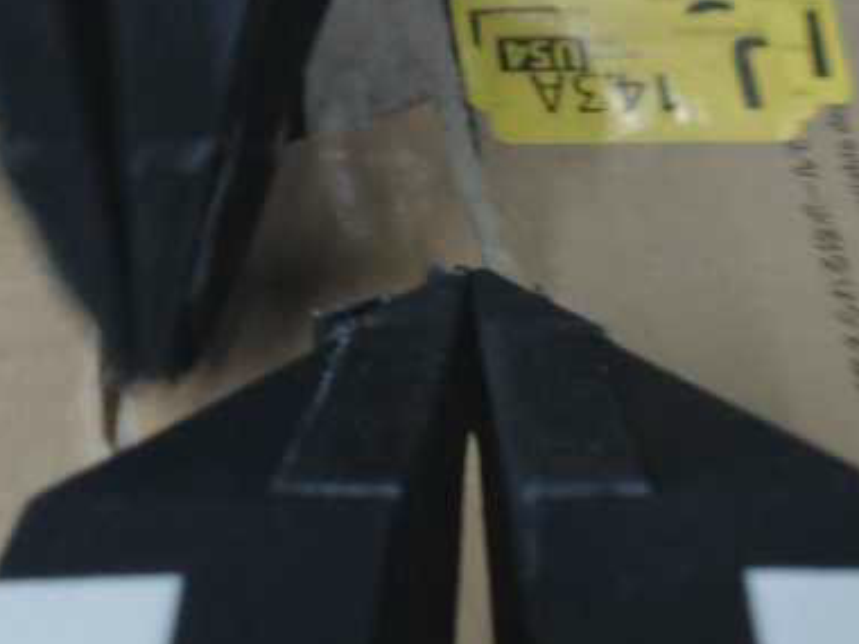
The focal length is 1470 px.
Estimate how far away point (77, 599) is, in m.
0.084
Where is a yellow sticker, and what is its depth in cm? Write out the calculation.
Position in the image: (579, 57)
Edge pixels: (460, 56), (844, 56)
Size in the image = 844 − 460 = 384 px
Physical size ≈ 6.0 cm
Depth = focal length × physical size / size in the image = 1470 × 6.0 / 384 = 23.0 cm
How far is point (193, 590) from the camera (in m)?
0.086
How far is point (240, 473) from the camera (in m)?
0.103
